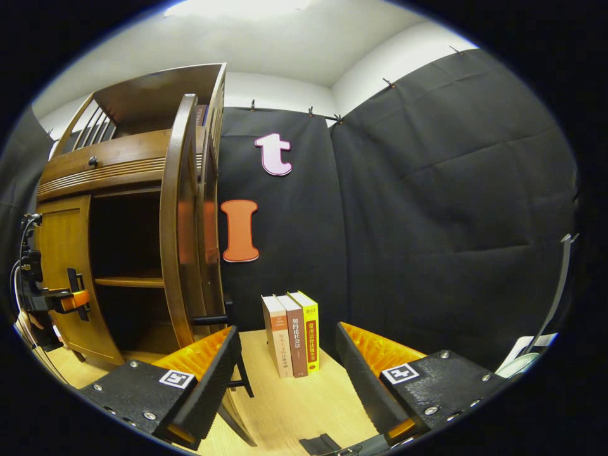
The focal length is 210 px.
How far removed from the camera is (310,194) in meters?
1.117

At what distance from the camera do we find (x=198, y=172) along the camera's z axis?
38.6 cm

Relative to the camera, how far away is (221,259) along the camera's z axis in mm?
918

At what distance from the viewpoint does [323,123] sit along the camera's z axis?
1278 mm

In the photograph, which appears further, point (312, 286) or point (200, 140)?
point (312, 286)

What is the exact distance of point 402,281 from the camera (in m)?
0.802

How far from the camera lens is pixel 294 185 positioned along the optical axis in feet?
3.587

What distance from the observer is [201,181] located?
39.4 centimetres

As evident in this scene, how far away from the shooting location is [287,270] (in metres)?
1.018

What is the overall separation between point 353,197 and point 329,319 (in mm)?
812

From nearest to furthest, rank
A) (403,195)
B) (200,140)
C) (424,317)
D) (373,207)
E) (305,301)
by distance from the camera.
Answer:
1. (200,140)
2. (305,301)
3. (424,317)
4. (403,195)
5. (373,207)

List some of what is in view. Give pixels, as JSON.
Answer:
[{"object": "wooden tabletop", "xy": [289, 405]}, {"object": "dark handle", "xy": [213, 319]}]

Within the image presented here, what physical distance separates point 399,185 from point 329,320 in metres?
0.888

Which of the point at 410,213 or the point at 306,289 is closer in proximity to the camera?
the point at 410,213

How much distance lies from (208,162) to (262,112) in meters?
0.952

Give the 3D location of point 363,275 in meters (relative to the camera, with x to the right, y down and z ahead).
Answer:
(0.325, 0.286, 1.037)

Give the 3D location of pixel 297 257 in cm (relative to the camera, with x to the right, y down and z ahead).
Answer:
(-3.0, 17.4, 104.4)

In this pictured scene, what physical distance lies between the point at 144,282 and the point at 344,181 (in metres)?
1.145
